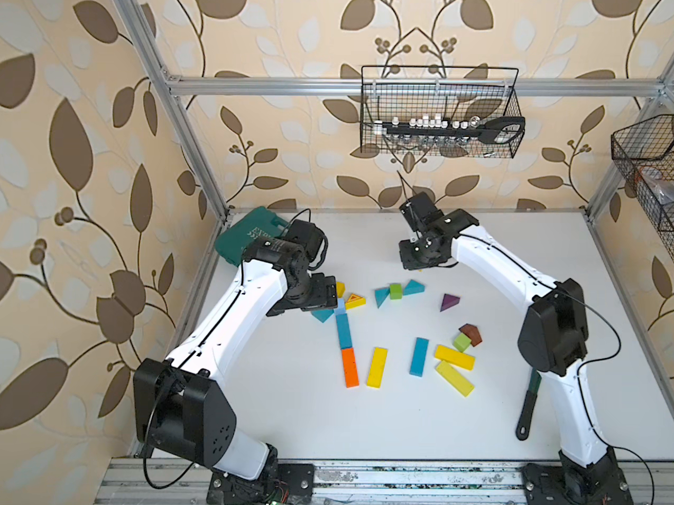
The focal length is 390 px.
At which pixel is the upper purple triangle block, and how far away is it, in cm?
(448, 301), 100.0 cm
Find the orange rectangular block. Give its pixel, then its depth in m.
(350, 370), 0.901 m
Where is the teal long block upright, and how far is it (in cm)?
(418, 353), 92.8 cm
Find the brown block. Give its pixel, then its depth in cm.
(470, 329), 95.0 cm
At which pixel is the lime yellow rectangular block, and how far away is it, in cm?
(463, 385), 87.7 cm
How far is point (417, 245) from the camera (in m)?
0.81
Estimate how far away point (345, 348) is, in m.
0.94
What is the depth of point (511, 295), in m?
0.60
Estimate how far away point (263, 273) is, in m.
0.54
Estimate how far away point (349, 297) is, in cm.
100.4
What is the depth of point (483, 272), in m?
0.65
